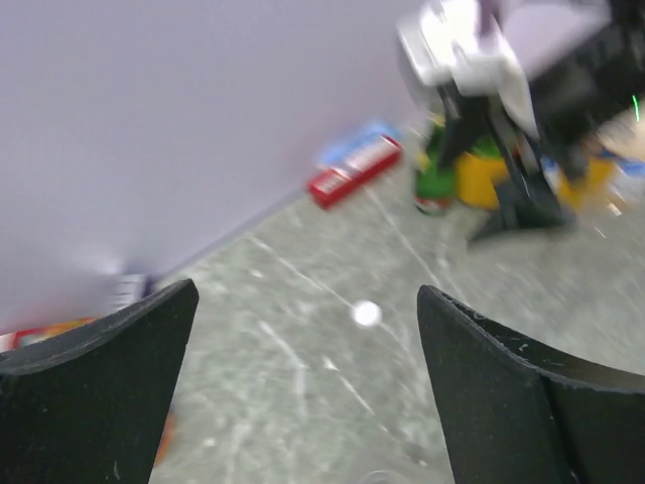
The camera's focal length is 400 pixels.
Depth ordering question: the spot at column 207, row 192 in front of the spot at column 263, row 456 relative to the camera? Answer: No
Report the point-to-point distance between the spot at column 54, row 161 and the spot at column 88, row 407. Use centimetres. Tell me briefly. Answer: I'd say 47.1 centimetres.
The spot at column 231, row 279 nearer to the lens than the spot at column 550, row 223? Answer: No
